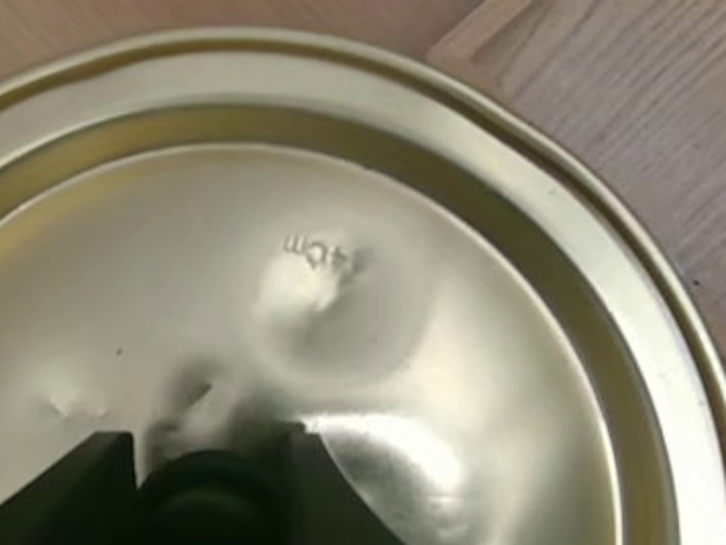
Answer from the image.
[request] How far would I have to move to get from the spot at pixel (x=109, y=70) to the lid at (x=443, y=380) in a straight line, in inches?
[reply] 3.1 inches
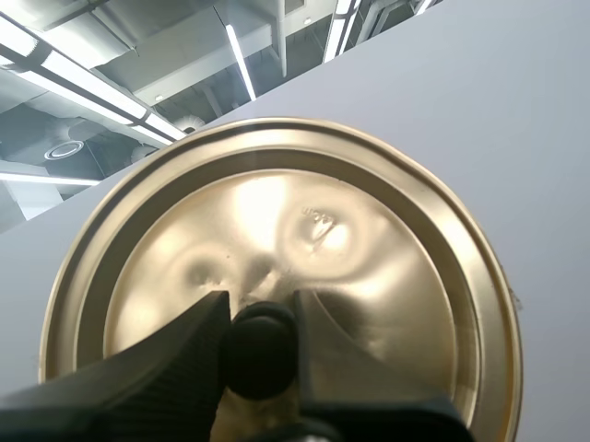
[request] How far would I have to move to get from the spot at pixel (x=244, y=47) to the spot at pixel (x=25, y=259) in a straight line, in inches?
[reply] 70.9 inches
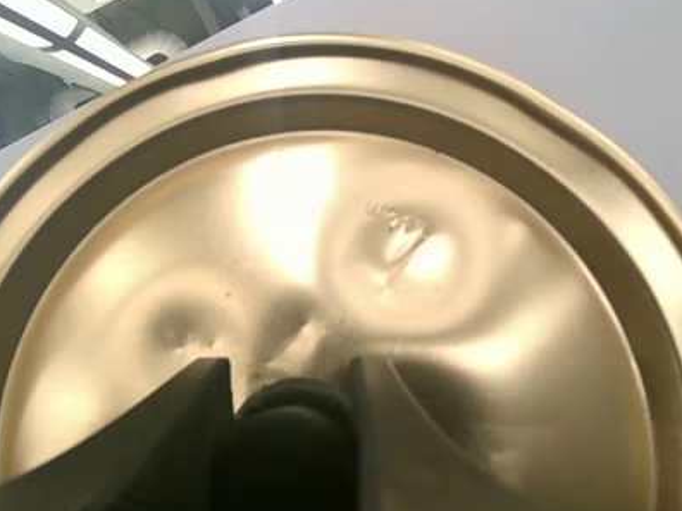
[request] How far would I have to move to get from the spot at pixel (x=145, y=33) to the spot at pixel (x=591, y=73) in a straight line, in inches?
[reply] 74.2 inches
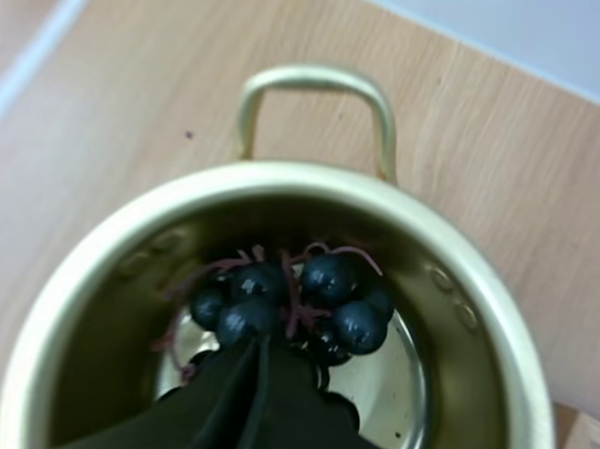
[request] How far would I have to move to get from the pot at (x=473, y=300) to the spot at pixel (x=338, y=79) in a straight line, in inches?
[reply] 3.2 inches
